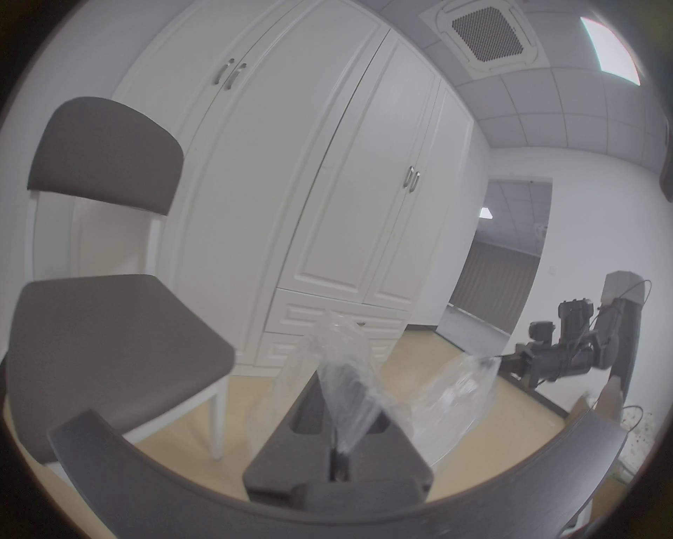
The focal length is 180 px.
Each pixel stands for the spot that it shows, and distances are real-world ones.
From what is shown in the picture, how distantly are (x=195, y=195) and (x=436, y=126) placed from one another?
3.565ft

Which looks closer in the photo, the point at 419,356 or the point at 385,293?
the point at 385,293

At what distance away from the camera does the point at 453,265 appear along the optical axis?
2114 millimetres

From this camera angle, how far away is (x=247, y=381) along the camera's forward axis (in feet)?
2.142

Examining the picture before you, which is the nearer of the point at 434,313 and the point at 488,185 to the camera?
the point at 434,313

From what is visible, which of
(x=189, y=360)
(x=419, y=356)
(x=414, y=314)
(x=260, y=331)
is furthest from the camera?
(x=414, y=314)

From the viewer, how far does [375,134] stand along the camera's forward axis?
1.934 ft

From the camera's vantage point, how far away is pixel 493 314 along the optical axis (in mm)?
4771

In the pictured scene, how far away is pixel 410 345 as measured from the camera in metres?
1.662

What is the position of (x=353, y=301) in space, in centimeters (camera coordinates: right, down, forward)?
(7.4, 13.6, 78.9)

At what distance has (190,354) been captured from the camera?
210 millimetres

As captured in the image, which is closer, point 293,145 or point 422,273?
point 293,145

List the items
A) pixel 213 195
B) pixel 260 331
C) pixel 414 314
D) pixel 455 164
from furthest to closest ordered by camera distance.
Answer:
pixel 414 314
pixel 455 164
pixel 260 331
pixel 213 195

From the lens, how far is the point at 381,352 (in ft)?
3.295

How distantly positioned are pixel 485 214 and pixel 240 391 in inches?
227.58

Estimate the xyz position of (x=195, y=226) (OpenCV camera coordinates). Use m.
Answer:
(-0.415, -0.129, 0.442)

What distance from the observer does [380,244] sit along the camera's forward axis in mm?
756

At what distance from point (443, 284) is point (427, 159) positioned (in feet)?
6.003

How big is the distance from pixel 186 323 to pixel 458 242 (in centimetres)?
256.0

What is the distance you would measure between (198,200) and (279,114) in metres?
0.357

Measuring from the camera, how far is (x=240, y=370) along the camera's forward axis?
0.652 meters

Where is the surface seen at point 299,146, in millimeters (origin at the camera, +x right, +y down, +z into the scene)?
(-118, -392, 499)

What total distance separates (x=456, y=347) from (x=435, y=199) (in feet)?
6.834
